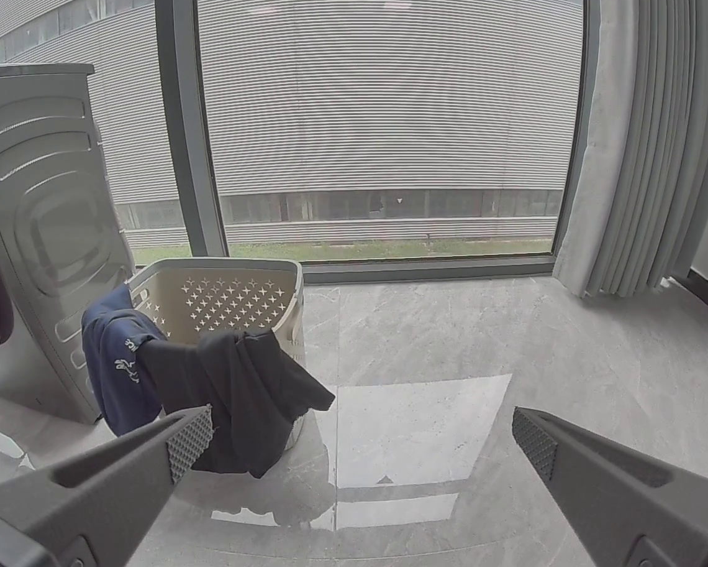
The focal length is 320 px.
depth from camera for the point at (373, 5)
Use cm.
Maybe 83.2 centimetres.
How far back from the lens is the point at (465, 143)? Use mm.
The camera is 1096 millimetres from the point at (465, 143).
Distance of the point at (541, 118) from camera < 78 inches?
yes
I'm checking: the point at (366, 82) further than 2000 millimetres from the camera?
no
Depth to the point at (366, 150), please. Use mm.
The camera is 1099 millimetres from the point at (366, 150).
